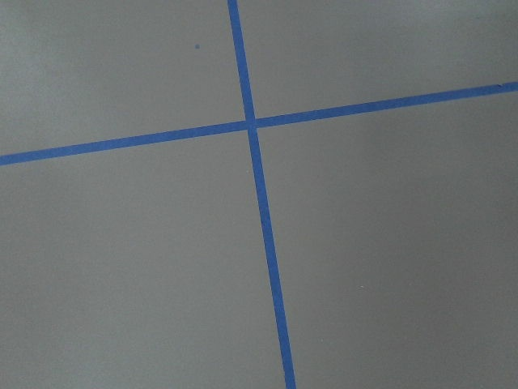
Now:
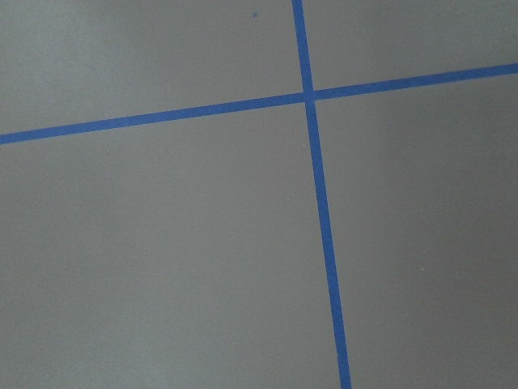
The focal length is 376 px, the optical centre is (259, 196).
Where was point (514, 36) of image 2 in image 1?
[436, 68]
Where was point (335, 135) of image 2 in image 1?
[276, 161]
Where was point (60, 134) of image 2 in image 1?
[1, 164]
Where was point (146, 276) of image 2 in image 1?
[92, 306]
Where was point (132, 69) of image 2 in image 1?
[75, 98]
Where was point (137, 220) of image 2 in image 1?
[83, 248]
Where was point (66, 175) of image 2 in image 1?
[8, 205]
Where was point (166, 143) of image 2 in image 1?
[111, 171]
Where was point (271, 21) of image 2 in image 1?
[213, 53]
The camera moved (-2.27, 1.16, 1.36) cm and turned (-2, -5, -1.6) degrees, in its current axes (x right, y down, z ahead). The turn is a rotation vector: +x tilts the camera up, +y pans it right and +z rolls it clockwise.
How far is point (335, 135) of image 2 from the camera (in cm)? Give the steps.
In image 1: (276, 161)
Lens distortion: small
Without the rotation = (276, 161) rotated by (2, 5, 1.6) degrees = (310, 148)
Disparity in x = 310 − 335 = -25 px
Pixels from centre = 310 − 259 = 51 px
Depth = (focal length × move right − pixels from centre × move ahead) ÷ disparity = (376 × (-2.27) − 51 × 1.36) ÷ (-25) = (-853.52 − 69.36) ÷ (-25) = -922.88 ÷ (-25) = 36.9 cm
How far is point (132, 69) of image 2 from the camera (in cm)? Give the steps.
In image 1: (75, 98)
Lens distortion: small
Without the rotation = (75, 98) rotated by (2, 5, 1.6) degrees = (115, 83)
Disparity in x = 115 − 132 = -17 px
Pixels from centre = 115 − 259 = -144 px
Depth = (focal length × move right − pixels from centre × move ahead) ÷ disparity = (376 × (-2.27) − (-144) × 1.36) ÷ (-17) = (-853.52 − (-195.84)) ÷ (-17) = -657.68 ÷ (-17) = 38.7 cm
